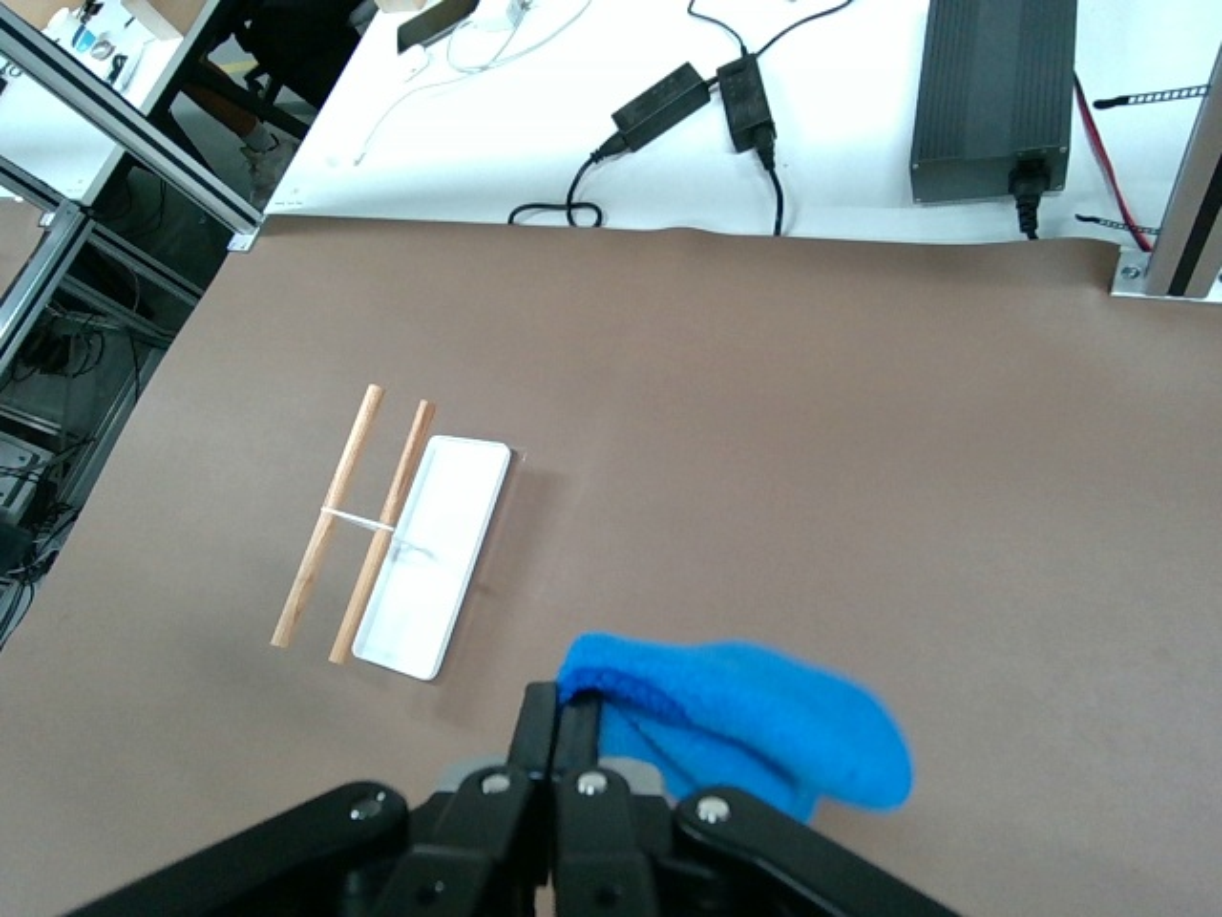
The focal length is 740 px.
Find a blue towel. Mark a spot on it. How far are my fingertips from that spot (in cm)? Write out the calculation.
Where the fingertips would meet: pixel (567, 730), depth ≈ 16.4 cm
Blue towel: pixel (739, 715), depth ≈ 14.9 cm
Forward = object depth − fingertip depth = 14.9 − 16.4 = -1.5 cm
Right of the fingertips ≈ 3.6 cm
Down from the fingertips ≈ -0.8 cm
Total distance = √(forward² + right² + down²) = √((-1.5)² + 3.6² + (-0.8)²) = 4.0 cm
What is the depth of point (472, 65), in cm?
110.2
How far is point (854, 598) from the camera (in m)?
0.57
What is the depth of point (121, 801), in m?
0.81
